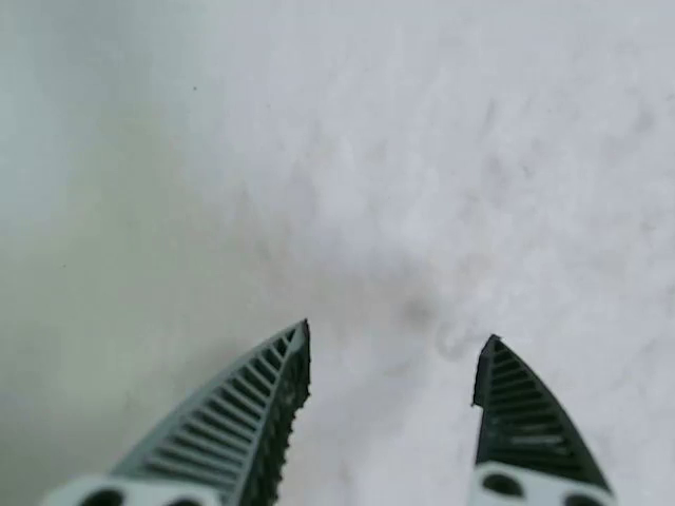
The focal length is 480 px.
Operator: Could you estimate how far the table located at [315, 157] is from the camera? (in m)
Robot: approximately 0.144 m
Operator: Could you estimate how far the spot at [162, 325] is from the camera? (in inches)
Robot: approximately 5.9 in
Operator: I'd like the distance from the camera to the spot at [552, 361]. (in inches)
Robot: approximately 5.4 in
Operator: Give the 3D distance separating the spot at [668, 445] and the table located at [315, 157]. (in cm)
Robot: approximately 13.0 cm
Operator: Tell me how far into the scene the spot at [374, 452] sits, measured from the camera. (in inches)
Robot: approximately 5.7 in
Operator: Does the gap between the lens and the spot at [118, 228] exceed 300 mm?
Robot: no
